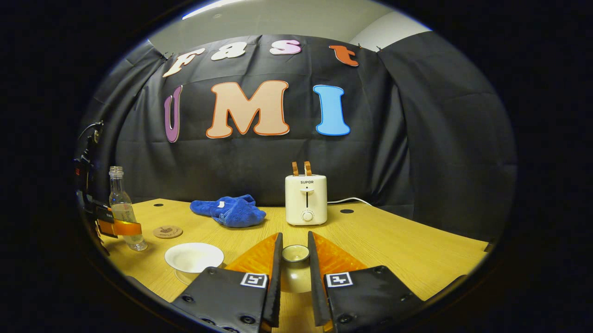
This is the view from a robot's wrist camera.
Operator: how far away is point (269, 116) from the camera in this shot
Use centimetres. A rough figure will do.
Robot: 63 cm
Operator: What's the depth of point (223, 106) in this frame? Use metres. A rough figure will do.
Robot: 0.58 m
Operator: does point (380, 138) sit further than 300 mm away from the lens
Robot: yes
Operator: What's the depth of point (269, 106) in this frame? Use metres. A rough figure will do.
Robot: 0.62 m
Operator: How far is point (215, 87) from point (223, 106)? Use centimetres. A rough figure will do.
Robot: 15 cm
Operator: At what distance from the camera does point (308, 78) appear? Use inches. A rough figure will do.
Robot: 25 in
